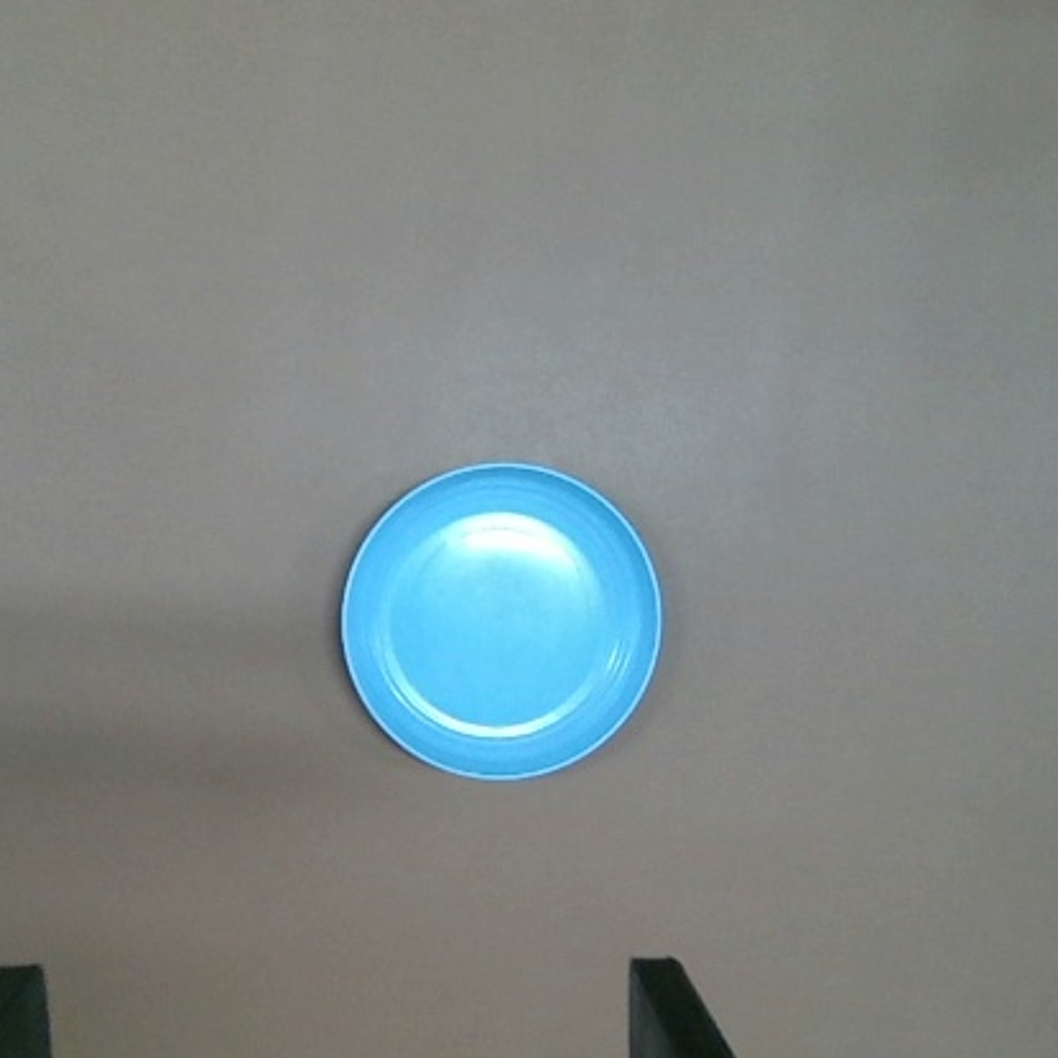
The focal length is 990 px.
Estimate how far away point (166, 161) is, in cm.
59.7
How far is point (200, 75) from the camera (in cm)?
59.1
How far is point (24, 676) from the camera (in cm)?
63.0
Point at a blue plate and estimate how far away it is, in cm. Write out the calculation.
Pixel: (503, 618)
Opposite edges: (340, 622), (664, 622)
Size in the image = 664 - 340 = 324 px
Physical size ≈ 20.0 cm
Distance from the camera = focal length * physical size / size in the image = 990 * 20.0 / 324 = 61.1 cm
